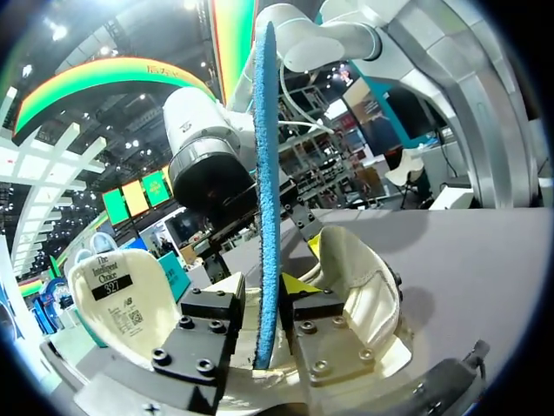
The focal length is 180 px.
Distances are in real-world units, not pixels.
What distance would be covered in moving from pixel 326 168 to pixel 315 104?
997mm

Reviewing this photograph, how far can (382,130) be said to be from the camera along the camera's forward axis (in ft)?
11.318

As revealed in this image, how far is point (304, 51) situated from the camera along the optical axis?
27.0cm

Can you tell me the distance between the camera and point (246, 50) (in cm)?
289.3

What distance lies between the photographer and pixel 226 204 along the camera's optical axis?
0.187 meters

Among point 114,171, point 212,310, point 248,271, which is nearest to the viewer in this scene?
point 212,310

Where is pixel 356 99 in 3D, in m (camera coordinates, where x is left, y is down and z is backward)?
(-2.020, -2.714, -3.751)

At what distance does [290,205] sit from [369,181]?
3.229m

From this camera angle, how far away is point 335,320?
0.223 ft

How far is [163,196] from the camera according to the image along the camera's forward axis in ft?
16.553

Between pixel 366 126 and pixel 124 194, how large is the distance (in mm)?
7325

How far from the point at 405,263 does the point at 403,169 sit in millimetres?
2065

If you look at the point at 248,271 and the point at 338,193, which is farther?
the point at 338,193

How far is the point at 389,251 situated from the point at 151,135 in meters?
6.158

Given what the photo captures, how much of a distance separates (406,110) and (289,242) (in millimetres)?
1091

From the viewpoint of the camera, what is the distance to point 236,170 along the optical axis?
0.161m

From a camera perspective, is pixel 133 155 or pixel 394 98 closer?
pixel 394 98

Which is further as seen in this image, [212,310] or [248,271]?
[248,271]

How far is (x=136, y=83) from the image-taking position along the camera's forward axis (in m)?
2.721

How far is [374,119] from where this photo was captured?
352.7 cm

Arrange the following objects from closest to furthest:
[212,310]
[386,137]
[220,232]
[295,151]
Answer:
[212,310]
[220,232]
[295,151]
[386,137]

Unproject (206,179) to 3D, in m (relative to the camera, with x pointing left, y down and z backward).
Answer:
(0.059, -0.024, -0.147)

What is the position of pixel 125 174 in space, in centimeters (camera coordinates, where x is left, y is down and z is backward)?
(490.6, -109.2, -442.5)
